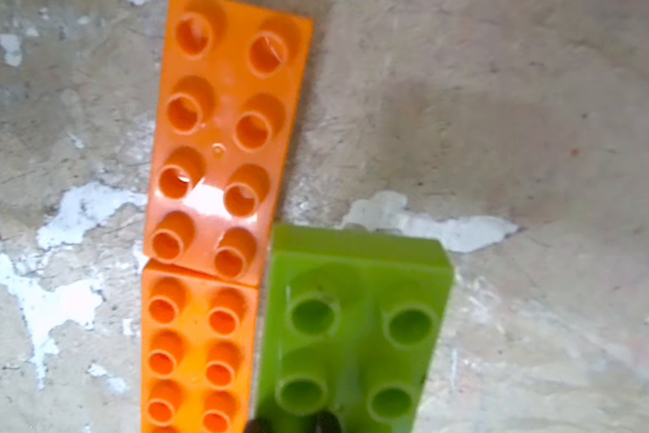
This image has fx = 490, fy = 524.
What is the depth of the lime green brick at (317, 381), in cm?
8.6
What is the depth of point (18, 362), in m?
0.16
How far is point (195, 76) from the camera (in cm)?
10.9
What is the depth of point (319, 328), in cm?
8.2
